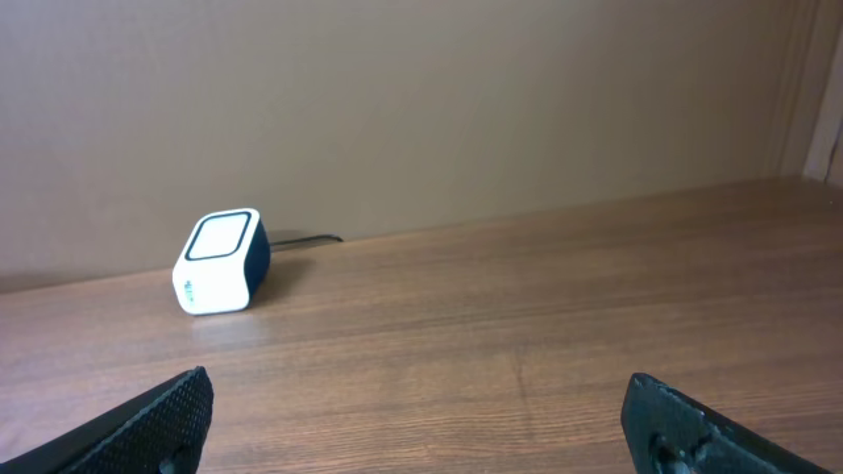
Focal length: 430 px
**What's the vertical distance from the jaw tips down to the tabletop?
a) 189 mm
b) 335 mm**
a)

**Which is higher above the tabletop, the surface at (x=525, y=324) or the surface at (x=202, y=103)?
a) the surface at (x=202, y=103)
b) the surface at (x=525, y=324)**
a)

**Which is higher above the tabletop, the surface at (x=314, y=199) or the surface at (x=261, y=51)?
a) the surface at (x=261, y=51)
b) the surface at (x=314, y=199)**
a)

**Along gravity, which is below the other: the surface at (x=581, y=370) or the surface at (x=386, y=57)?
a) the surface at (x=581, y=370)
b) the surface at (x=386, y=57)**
a)

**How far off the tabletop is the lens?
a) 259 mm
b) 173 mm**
a)

